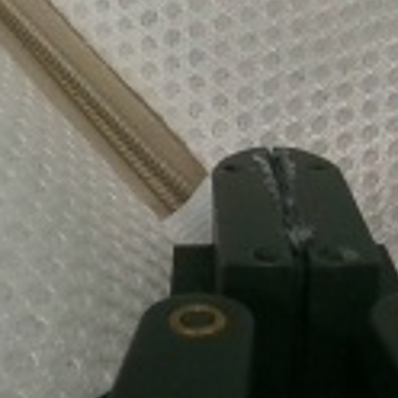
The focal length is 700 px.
the spot at pixel [332, 36] → the spot at pixel [117, 258] length (meters): 0.049
the spot at pixel [178, 194] camera distance (meters): 0.107
the spot at pixel [117, 258] depth value (meters): 0.102
sensor-to-spot at pixel [181, 11] distance (meters): 0.117
the spot at pixel [332, 36] vs the spot at pixel [197, 261] farther: spot at pixel [332, 36]
estimated depth of the spot at pixel [200, 107] (meters): 0.111
depth reading for the spot at pixel [168, 123] (meters): 0.111
